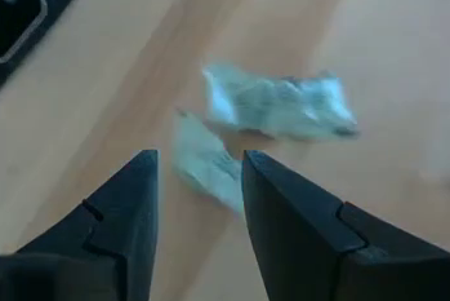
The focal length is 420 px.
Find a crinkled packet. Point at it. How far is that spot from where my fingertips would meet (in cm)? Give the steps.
Where the fingertips would meet: at (210, 174), depth ≈ 10.9 cm
Crinkled packet: at (288, 107), depth ≈ 15.2 cm
Forward = object depth − fingertip depth = 15.2 − 10.9 = 4.3 cm
Right of the fingertips ≈ 3.2 cm
Down from the fingertips ≈ -1.7 cm
Straight-line distance = √(forward² + right² + down²) = √(4.3² + 3.2² + (-1.7)²) = 5.6 cm
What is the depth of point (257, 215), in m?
0.096
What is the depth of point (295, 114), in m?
0.151
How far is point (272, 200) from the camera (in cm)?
8.6
